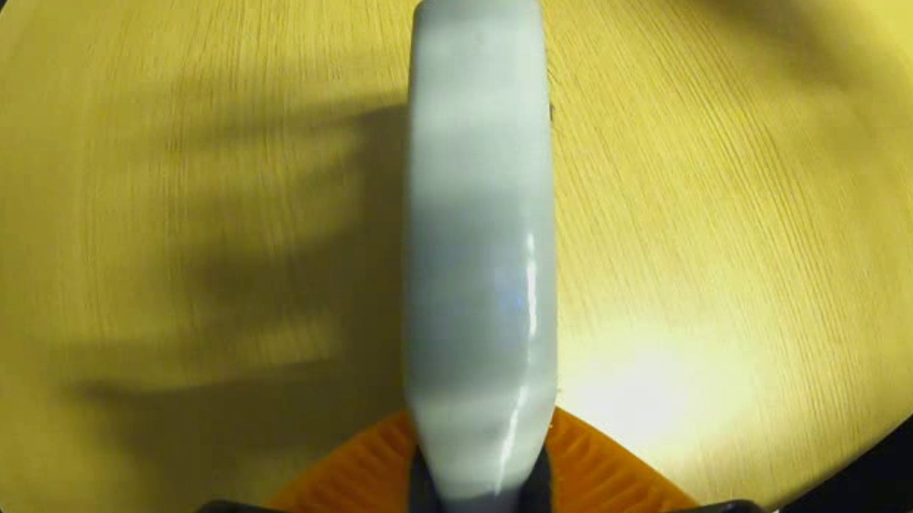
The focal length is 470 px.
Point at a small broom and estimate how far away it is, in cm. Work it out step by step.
Location: (479, 230)
Endpoints: (405, 350), (557, 350)
Size in pixels = 557 - 405 = 152 px
Real size ≈ 3.6 cm
Distance from the camera = focal length × real size / size in pixels = 470 × 3.6 / 152 = 11.1 cm
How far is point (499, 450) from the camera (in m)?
0.10
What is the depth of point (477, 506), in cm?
9.4
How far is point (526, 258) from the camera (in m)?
0.11
